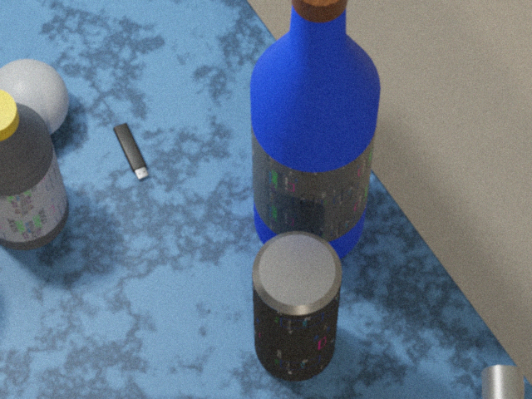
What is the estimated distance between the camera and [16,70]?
1.102 meters

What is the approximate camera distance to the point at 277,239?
0.964 meters

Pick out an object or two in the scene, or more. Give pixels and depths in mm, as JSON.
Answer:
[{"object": "can", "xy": [296, 305], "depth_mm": 947}, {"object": "plug", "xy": [130, 150], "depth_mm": 1132}]

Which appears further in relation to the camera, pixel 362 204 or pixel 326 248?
pixel 362 204

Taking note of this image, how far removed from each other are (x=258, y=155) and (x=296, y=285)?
89 mm

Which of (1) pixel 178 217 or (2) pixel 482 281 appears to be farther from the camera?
(2) pixel 482 281

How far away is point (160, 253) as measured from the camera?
110.6 cm

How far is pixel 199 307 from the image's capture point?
1090mm

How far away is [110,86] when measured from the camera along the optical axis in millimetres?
1159

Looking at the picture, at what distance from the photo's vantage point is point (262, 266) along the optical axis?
95.7cm

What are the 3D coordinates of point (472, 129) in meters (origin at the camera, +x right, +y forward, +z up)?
(0.232, 1.830, 0.079)

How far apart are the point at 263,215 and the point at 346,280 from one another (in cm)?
7.9

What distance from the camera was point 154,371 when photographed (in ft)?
3.513

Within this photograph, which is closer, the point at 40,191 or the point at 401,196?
the point at 40,191

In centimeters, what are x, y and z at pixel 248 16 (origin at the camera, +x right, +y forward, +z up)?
(-1.2, 118.2, 13.3)

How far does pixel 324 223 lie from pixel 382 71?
0.847 metres

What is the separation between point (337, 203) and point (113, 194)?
187 millimetres

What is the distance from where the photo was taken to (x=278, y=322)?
968 mm
